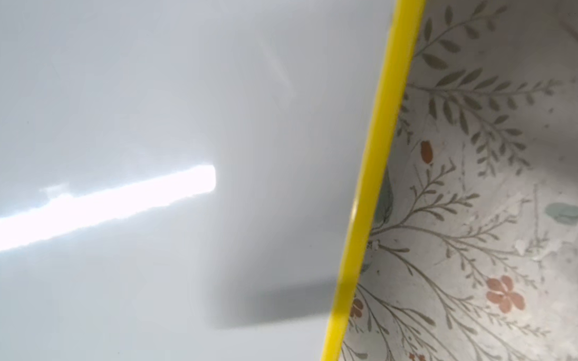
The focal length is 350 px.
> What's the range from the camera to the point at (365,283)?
7.3 inches
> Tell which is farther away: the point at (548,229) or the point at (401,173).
the point at (401,173)
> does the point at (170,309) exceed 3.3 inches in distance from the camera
yes
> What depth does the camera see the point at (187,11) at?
3.2 inches
